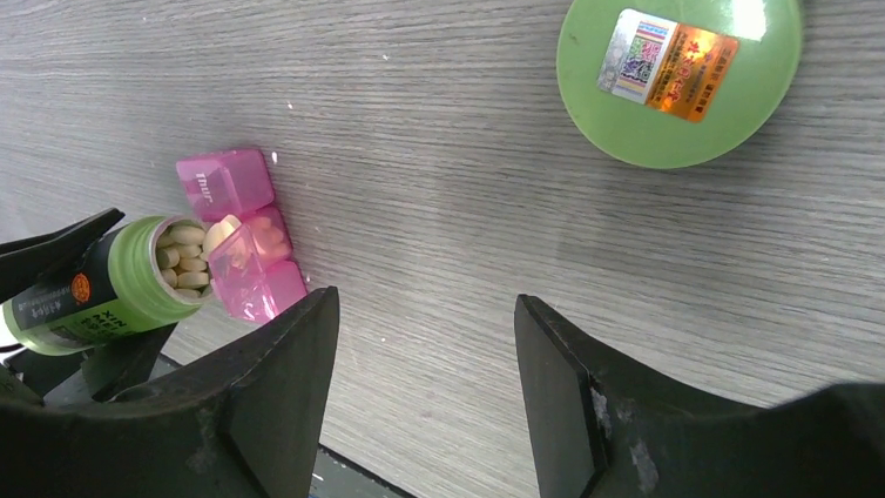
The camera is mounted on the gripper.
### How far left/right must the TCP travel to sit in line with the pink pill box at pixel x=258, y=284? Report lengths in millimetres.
79mm left

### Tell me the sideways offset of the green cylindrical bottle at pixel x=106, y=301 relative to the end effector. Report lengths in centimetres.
13.7cm left

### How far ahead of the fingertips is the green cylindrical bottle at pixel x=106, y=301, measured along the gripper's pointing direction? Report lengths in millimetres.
about 36mm

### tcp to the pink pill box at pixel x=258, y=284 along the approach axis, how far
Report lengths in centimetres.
about 5.4cm

